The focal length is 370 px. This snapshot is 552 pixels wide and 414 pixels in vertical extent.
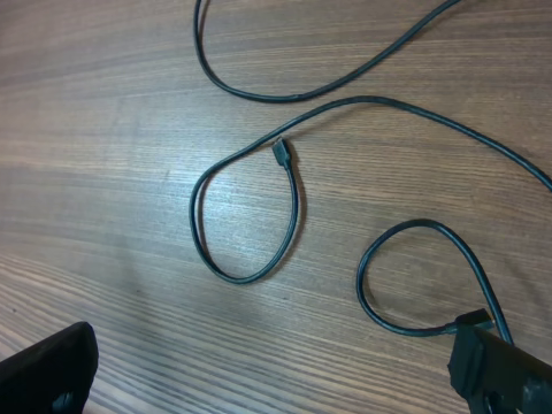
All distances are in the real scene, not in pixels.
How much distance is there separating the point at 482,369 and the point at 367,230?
0.231 metres

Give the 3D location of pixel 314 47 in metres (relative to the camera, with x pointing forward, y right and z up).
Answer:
(0.371, 0.039, 0.159)

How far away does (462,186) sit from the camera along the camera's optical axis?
289mm

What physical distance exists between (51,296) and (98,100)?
0.251m

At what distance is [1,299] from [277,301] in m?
0.386

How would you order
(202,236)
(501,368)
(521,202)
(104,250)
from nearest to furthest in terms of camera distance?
(501,368) → (521,202) → (202,236) → (104,250)

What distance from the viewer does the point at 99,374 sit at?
39.2 centimetres

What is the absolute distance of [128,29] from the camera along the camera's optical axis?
1.612 ft

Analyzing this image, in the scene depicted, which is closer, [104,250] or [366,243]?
[366,243]

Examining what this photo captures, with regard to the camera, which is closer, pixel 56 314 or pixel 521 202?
pixel 521 202

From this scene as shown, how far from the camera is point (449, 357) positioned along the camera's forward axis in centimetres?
27.0

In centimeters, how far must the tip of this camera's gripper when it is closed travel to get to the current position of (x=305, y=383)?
24.0

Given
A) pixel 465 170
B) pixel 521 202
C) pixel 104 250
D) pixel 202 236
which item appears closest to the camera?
pixel 521 202

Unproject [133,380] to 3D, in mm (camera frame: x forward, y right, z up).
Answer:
(374, -142, -174)

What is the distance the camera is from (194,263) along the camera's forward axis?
1.223ft

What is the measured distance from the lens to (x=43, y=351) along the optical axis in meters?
0.075

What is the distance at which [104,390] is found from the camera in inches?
15.19

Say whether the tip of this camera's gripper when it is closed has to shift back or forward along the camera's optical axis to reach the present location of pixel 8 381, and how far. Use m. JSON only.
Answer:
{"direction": "back", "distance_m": 0.030}

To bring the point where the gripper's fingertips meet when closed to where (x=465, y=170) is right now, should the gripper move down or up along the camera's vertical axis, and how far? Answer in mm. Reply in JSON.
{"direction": "up", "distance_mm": 63}

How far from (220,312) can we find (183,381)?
0.074 meters

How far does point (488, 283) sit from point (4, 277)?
0.555 m

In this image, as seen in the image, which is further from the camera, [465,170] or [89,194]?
[89,194]

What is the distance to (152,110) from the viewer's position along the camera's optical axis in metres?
0.442

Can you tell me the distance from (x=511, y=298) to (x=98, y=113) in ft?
1.606

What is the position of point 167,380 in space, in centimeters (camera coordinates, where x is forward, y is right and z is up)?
(35.9, -10.5, -16.7)

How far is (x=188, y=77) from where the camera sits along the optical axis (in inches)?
16.93

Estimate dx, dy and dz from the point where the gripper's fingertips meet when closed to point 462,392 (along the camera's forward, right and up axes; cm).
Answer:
(-0.2, 4.6, -1.2)
